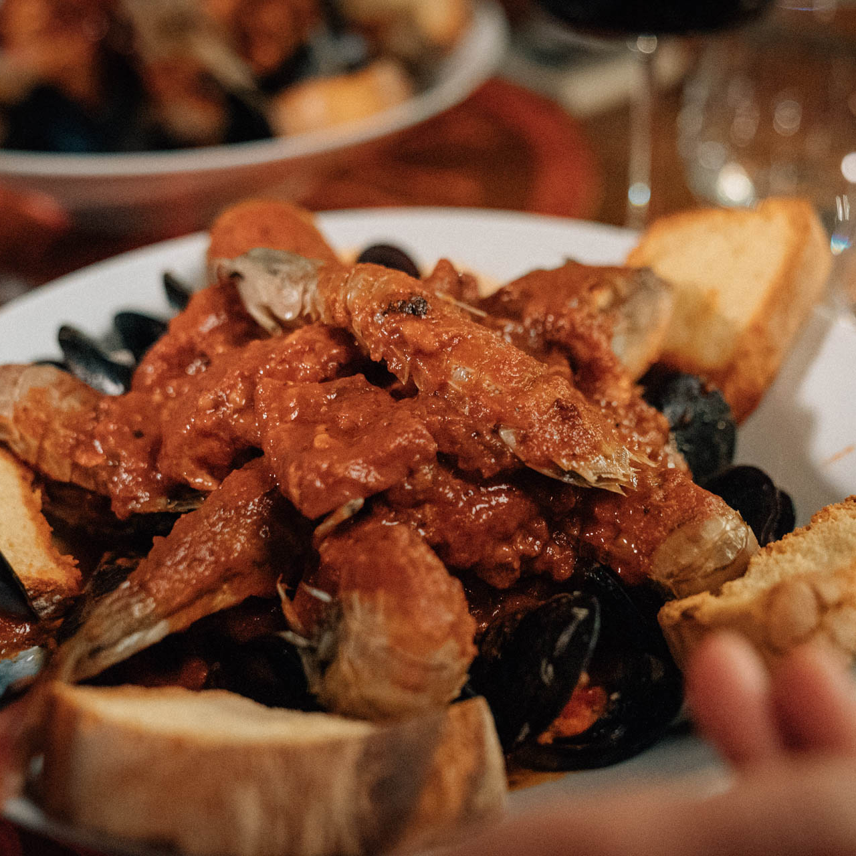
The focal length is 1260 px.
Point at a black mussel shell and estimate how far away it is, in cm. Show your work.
Position in the image: (620, 681)
Edge pixels: (587, 768), (651, 593)
Span in the image = √((651 − 587)² + (768 − 593)²) = 186 px
True span ≈ 4.1 cm
Distance from the camera = focal length × true span / span in the image = 1260 × 4.1 / 186 = 27.8 cm
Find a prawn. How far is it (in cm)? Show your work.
Position in the image: (439, 357)
Edge pixels: (220, 261), (632, 469)
Span in the image = √((632 − 220)² + (469 − 261)²) = 462 px
True span ≈ 11.2 cm
Distance from the camera = focal length × true span / span in the image = 1260 × 11.2 / 462 = 30.5 cm
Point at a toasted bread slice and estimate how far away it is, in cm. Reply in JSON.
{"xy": [805, 586], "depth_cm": 27.2}
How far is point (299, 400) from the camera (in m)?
0.304
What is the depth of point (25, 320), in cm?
39.8
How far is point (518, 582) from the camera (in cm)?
31.5
